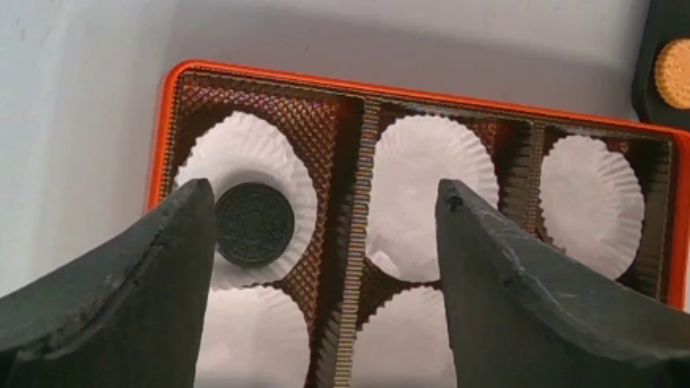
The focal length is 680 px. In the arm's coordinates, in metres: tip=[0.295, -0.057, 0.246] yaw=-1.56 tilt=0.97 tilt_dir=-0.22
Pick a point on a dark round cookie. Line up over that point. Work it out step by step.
Dark round cookie: at (255, 216)
Going straight down, the gripper lands at: (193, 166)
Offset right in the image ≈ 0.032 m
Offset up in the image ≈ -0.027 m
Image right, in the arm's axes = (cos(yaw), sin(yaw)) = (cos(-1.56), sin(-1.56)) = (0.011, -1.000)
Image up, in the arm's axes = (-sin(yaw), cos(yaw)) = (1.000, 0.011)
Move = offset right * image right + offset up * image up = 0.032 * (0.011, -1.000) + (-0.027) * (1.000, 0.011) = (-0.027, -0.032) m
Target = tip + move = (0.295, -0.057) + (-0.027, -0.032) = (0.268, -0.089) m
Distance to move = sqrt((-0.027)^2 + (-0.032)^2) = 0.042 m
Lined up before moving (within 0.02 m)? 0.042 >= 0.02, so no
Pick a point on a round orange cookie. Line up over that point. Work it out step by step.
Round orange cookie: at (682, 71)
Going straight down, the gripper lands at: (193, 166)
Offset right in the image ≈ 0.333 m
Offset up in the image ≈ 0.060 m
Image right, in the arm's axes = (cos(yaw), sin(yaw)) = (cos(-1.56), sin(-1.56)) = (0.011, -1.000)
Image up, in the arm's axes = (-sin(yaw), cos(yaw)) = (1.000, 0.011)
Move = offset right * image right + offset up * image up = 0.333 * (0.011, -1.000) + 0.060 * (1.000, 0.011) = (0.064, -0.332) m
Target = tip + move = (0.295, -0.057) + (0.064, -0.332) = (0.359, -0.389) m
Distance to move = sqrt(0.064^2 + (-0.332)^2) = 0.338 m
Lined up before moving (within 0.02 m)? 0.338 >= 0.02, so no
